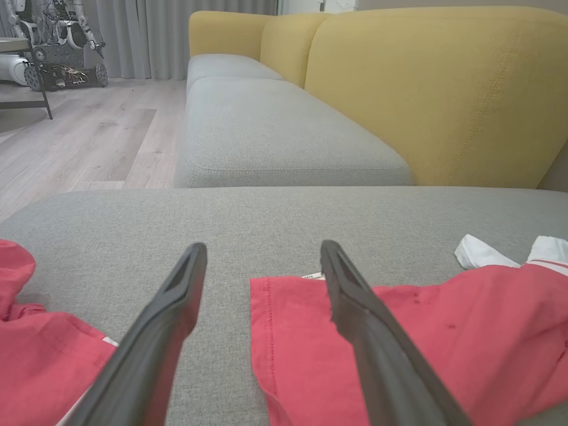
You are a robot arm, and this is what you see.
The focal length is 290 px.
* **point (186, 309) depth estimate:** 7.6 centimetres
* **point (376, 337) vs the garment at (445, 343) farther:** the garment at (445, 343)
